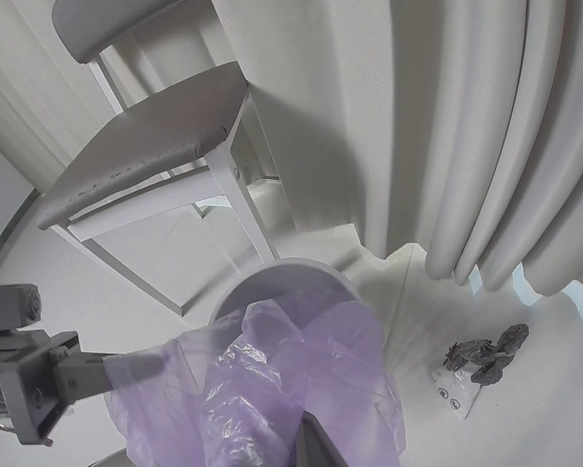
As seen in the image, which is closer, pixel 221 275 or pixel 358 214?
pixel 358 214

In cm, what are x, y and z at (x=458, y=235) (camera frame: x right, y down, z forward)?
(30.2, -0.6, 41.1)

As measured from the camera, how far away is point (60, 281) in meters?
0.941

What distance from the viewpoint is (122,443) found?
43.5 cm

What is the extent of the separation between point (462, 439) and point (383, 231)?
447 millimetres

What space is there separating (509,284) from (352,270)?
0.394m

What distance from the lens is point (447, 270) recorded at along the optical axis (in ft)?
1.601

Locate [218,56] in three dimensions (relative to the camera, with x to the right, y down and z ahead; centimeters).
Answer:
(-17.2, -44.2, 56.1)

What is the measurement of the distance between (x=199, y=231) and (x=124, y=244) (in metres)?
0.396

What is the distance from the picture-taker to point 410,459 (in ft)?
1.052

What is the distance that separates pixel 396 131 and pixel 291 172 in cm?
25.1

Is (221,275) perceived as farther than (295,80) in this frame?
Yes

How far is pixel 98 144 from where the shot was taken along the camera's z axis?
40.0 centimetres

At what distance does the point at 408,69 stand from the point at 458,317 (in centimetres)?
48.1

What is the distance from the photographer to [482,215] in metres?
0.357

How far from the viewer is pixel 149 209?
13.34 inches

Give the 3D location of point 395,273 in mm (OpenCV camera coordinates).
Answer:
(253, 90, 578)

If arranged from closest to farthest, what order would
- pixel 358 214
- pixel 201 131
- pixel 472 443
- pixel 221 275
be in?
pixel 201 131
pixel 472 443
pixel 358 214
pixel 221 275

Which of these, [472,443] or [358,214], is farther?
[358,214]

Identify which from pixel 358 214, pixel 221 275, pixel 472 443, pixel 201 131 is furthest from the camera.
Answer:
pixel 221 275

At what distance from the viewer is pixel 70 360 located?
11.9 centimetres

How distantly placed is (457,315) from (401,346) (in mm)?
149

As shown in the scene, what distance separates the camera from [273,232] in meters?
0.760
